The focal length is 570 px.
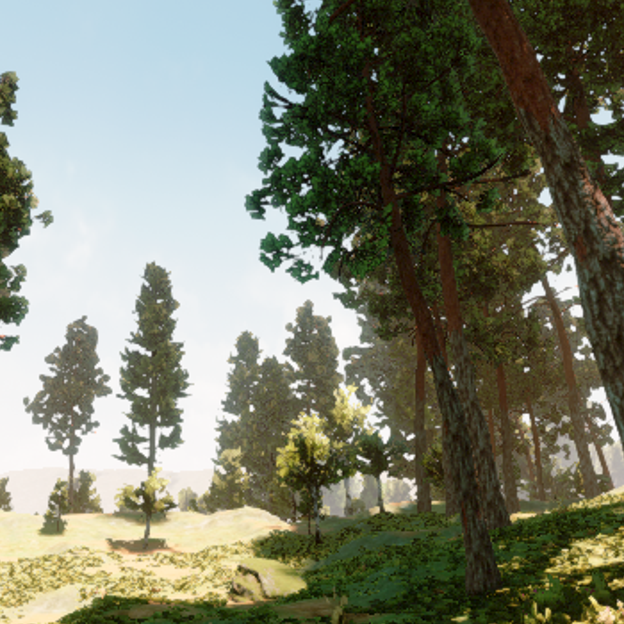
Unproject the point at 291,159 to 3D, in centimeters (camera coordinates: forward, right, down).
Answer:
(1689, -72, -449)

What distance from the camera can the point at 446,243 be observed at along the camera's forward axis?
30.5 m

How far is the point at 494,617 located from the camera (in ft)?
37.7

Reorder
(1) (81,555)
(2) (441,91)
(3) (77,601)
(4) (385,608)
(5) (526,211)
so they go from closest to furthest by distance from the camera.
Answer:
(4) (385,608) → (2) (441,91) → (3) (77,601) → (1) (81,555) → (5) (526,211)

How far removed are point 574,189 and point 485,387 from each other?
48.9 metres

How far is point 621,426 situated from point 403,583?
7.19 m

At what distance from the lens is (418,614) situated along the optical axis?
44.3ft

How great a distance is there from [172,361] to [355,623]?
139ft

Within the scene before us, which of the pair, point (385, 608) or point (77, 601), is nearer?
point (385, 608)

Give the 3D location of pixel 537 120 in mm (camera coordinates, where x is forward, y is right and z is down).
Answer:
(14383, 5233, -4561)

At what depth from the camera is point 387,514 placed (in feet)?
118

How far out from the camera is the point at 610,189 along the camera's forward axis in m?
25.8

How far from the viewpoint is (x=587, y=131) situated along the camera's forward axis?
87.1 ft

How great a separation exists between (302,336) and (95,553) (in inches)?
1706

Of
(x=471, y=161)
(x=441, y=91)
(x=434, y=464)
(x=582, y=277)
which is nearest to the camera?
(x=582, y=277)

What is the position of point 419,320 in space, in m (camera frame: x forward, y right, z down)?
(16.57, 2.90, 0.23)

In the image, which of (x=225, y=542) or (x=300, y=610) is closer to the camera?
(x=300, y=610)

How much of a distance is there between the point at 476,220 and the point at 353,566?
27481mm

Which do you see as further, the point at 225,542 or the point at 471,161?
the point at 225,542

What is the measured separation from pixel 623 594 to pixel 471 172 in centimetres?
1226

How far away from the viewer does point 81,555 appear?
31.3m

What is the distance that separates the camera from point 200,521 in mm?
46165

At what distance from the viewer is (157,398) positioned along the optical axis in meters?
53.1
